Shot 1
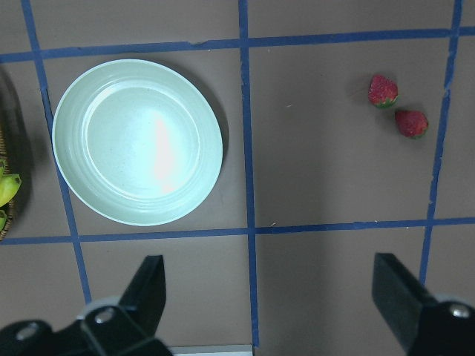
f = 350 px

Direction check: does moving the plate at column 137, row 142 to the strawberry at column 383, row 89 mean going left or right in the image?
right

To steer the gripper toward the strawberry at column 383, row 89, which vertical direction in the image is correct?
up

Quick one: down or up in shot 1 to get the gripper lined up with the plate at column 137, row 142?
up

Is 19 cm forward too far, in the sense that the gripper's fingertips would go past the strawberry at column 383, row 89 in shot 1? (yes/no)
no

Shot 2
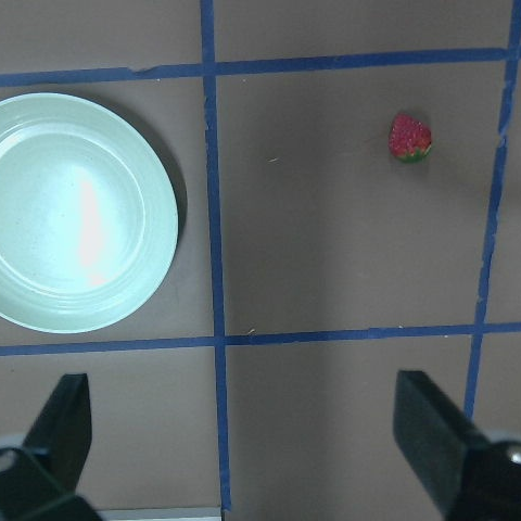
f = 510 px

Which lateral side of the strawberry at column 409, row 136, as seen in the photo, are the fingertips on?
left

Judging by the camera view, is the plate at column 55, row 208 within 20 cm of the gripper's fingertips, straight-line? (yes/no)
no

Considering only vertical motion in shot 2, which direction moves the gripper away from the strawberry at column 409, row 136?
down

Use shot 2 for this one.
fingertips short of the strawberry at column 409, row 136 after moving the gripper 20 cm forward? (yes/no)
yes

